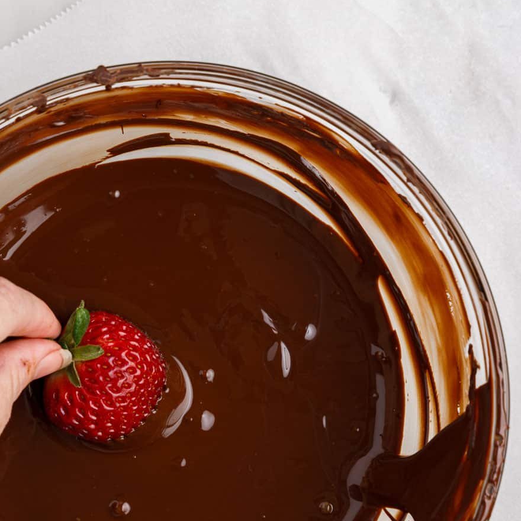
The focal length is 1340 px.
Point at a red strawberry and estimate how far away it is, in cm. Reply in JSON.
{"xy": [105, 378], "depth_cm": 43.0}
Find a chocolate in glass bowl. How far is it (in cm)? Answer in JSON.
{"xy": [251, 407], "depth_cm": 45.8}
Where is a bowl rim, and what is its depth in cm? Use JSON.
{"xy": [491, 324], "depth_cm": 44.4}
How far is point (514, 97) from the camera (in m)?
0.475
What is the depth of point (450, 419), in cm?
46.7
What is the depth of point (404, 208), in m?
0.459
